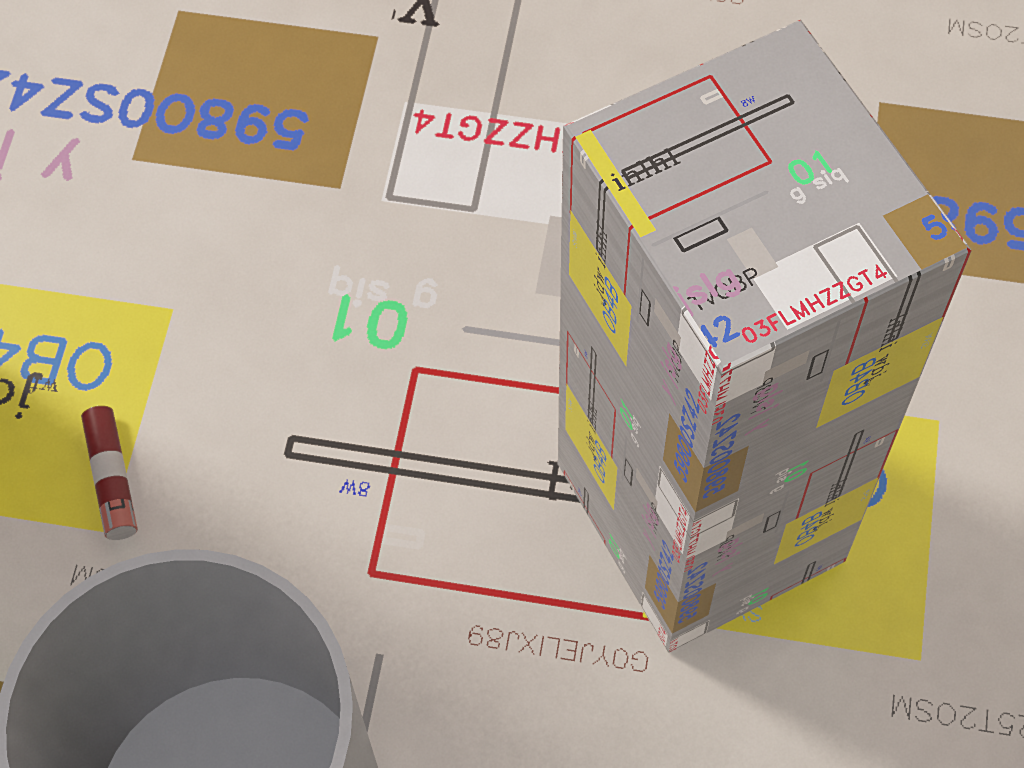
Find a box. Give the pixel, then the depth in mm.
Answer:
[740, 325], 401 mm

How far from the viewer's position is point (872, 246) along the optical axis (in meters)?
0.409

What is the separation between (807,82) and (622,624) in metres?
0.208

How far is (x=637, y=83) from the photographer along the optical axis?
664 millimetres

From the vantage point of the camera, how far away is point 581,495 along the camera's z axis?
58.5 cm

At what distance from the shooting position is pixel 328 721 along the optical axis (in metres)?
0.558

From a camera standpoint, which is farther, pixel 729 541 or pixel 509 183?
pixel 509 183

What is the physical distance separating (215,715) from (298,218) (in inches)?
7.03

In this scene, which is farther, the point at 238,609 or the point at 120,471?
the point at 120,471

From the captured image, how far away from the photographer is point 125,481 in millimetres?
590

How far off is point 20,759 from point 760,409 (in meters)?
0.205

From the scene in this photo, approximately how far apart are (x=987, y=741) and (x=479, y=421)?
187mm

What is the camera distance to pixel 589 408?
1.717 ft

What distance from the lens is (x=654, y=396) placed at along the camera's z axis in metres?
0.455

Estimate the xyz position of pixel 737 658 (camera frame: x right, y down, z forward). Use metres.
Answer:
(0.069, 0.084, 0.569)

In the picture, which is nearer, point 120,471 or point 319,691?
point 319,691

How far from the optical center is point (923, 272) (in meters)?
0.407

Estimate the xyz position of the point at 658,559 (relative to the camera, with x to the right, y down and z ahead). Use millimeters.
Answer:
(42, 50, 527)
